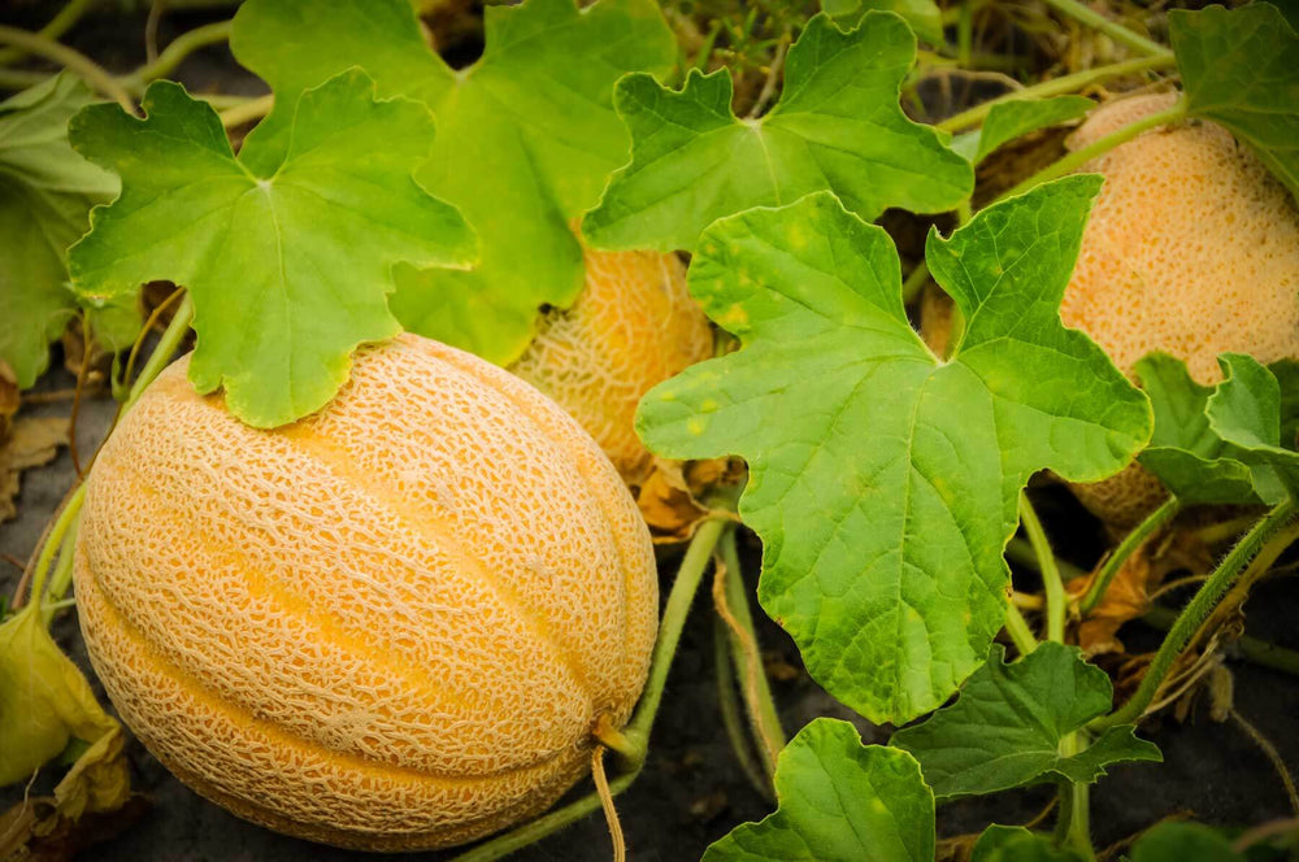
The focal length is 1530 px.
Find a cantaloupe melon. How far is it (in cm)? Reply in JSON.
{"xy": [368, 600], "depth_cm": 38.8}
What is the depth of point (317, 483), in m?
0.396
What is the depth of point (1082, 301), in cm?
46.3
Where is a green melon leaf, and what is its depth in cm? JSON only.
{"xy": [895, 429], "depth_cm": 38.5}
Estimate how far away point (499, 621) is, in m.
0.399
